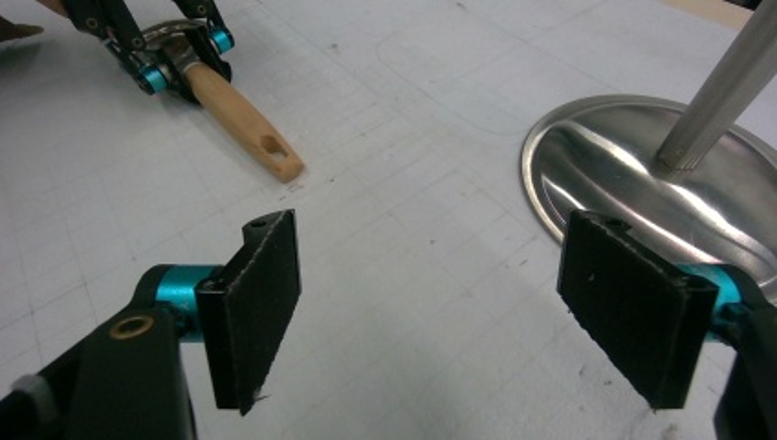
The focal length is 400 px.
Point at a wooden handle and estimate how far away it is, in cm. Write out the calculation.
Position in the image: (239, 116)
Edge pixels: (231, 133), (255, 108)
Size in the image = √((255 - 231)² + (133 - 108)²) = 35 px
True size ≈ 2.1 cm
Depth = focal length × true size / size in the image = 400 × 2.1 / 35 = 24.0 cm
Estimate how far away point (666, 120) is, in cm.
23.0
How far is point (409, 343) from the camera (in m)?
0.168
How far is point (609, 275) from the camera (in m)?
0.087
